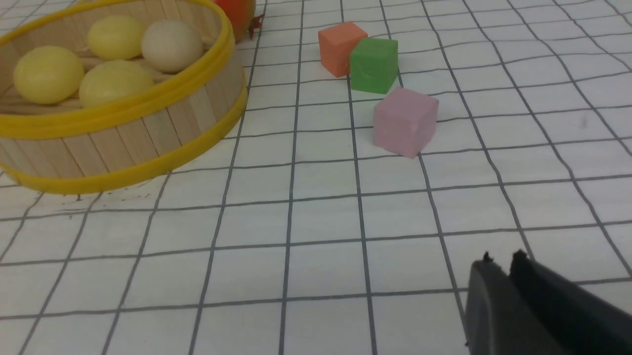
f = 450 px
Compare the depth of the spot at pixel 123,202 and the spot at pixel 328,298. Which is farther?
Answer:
spot at pixel 123,202
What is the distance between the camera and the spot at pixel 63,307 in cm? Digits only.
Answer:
26.6
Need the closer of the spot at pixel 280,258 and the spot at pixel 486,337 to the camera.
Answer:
spot at pixel 486,337
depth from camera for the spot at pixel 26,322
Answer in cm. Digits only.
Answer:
26.3
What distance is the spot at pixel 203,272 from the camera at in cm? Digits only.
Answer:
27.0
